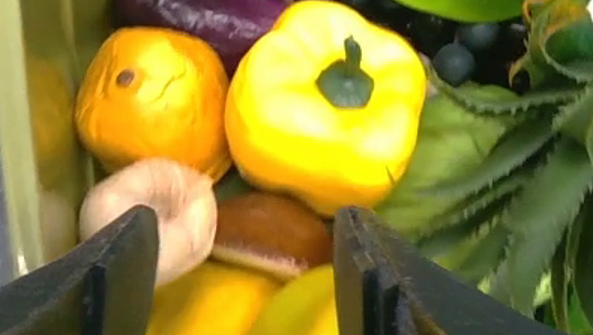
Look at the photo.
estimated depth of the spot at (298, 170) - 23 cm
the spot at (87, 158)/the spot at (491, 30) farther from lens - the spot at (491, 30)
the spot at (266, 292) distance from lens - 24 cm
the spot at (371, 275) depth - 10 cm
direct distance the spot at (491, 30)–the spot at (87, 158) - 18 cm
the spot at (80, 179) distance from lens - 23 cm
